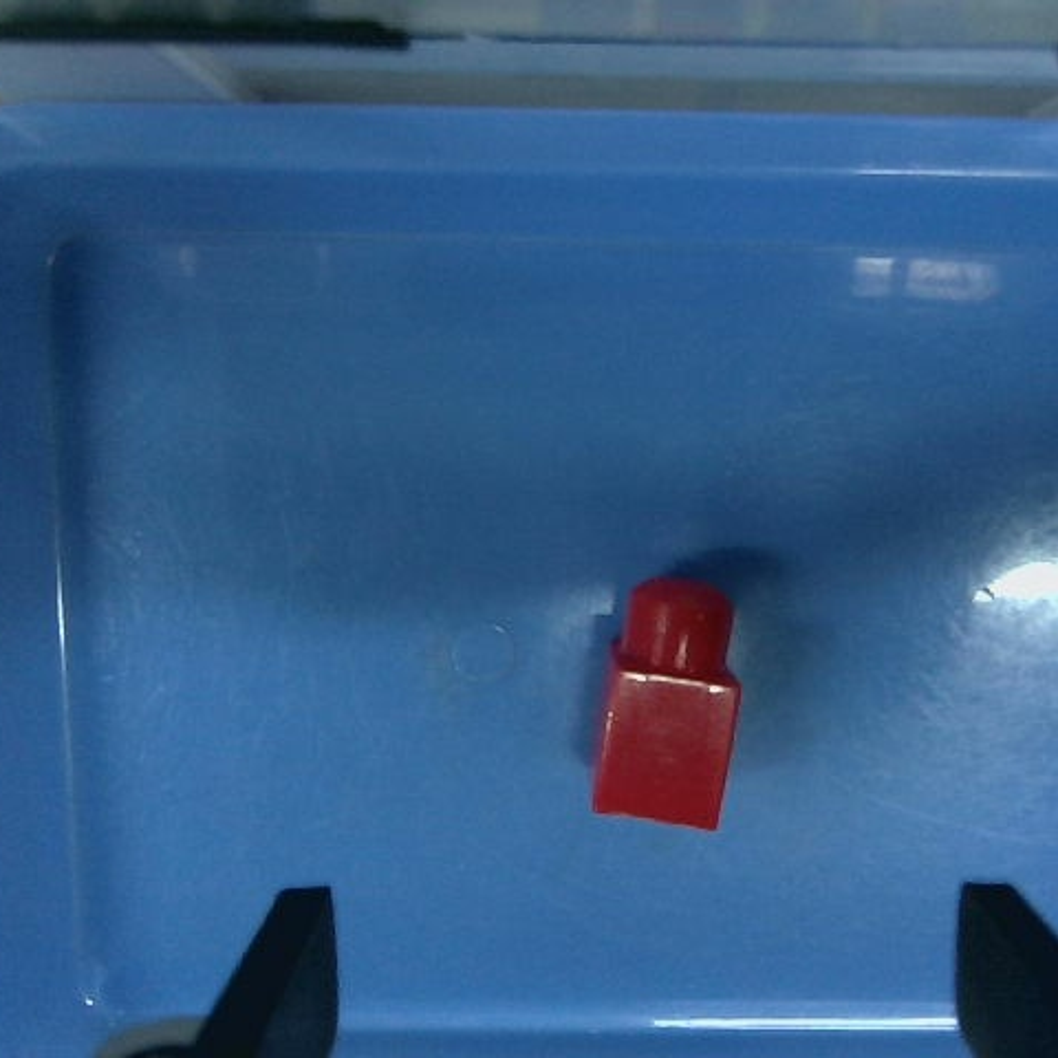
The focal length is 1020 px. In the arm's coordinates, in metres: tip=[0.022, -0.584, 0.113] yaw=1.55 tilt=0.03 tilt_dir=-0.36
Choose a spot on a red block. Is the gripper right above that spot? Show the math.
Red block: pixel (671, 688)
Going straight down, the gripper lands at: (627, 724)
Gap right in the image: about 0.011 m
Gap up in the image: about 0.009 m
Image right, in the arm's axes = (cos(yaw), sin(yaw)) = (cos(1.55), sin(1.55)) = (0.021, 1.000)
Image up, in the arm's axes = (-sin(yaw), cos(yaw)) = (-1.000, 0.021)
Move = gap right * image right + gap up * image up = 0.011 * (0.021, 1.000) + 0.009 * (-1.000, 0.021) = (-0.009, 0.011) m
New position = tip + move = (0.022, -0.584) + (-0.009, 0.011) = (0.013, -0.573) m
Distance to move = sqrt((-0.009)^2 + 0.011^2) = 0.014 m
Lined up (within 0.02 m)? 0.014 < 0.02, so yes
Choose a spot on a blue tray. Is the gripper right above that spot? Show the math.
Blue tray: pixel (309, 419)
Going straight down, the gripper lands at: (627, 724)
Gap right in the image: about -0.081 m
Gap up in the image: about 0.073 m
Image right, in the arm's axes = (cos(yaw), sin(yaw)) = (cos(1.55), sin(1.55)) = (0.021, 1.000)
Image up, in the arm's axes = (-sin(yaw), cos(yaw)) = (-1.000, 0.021)
Move = gap right * image right + gap up * image up = -0.081 * (0.021, 1.000) + 0.073 * (-1.000, 0.021) = (-0.075, -0.079) m
New position = tip + move = (0.022, -0.584) + (-0.075, -0.079) = (-0.053, -0.663) m
Distance to move = sqrt((-0.075)^2 + (-0.079)^2) = 0.109 m
Lined up (within 0.02 m)? 0.109 >= 0.02, so no
